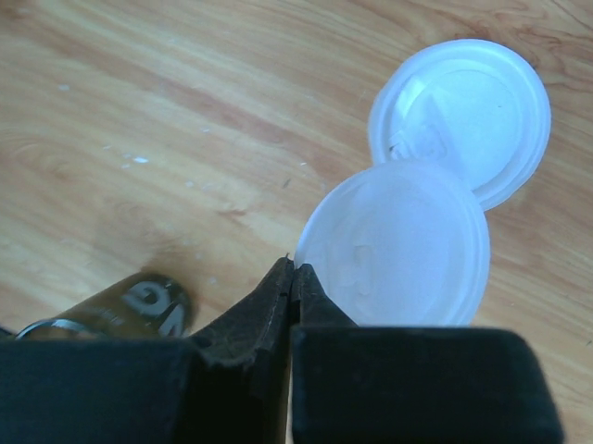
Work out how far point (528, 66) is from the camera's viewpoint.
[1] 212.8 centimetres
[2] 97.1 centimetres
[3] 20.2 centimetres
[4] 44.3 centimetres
[3] 20.2 centimetres
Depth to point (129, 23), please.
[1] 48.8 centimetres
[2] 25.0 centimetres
[2] 25.0 centimetres
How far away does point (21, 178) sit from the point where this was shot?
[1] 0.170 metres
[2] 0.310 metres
[2] 0.310 metres
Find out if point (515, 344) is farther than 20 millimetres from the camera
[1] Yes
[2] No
[1] Yes
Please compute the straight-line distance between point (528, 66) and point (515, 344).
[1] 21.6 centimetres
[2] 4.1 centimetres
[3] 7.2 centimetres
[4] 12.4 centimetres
[1] 21.6 centimetres
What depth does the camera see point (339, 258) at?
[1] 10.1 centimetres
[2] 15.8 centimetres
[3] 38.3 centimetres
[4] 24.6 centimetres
[2] 15.8 centimetres
